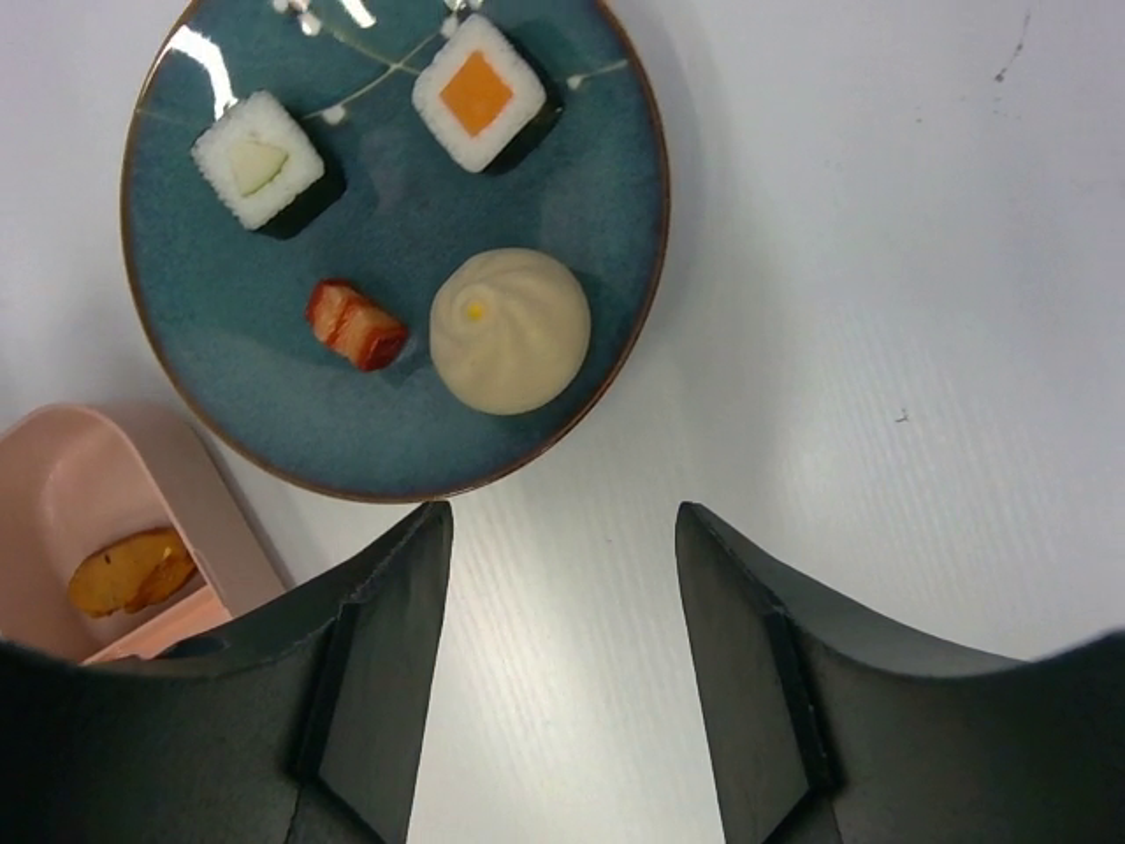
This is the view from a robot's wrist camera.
Measured across, the beige bun comes to 6 centimeters.
In terms of distance to the camera, between the beige bun and the teal plate the larger belongs to the teal plate.
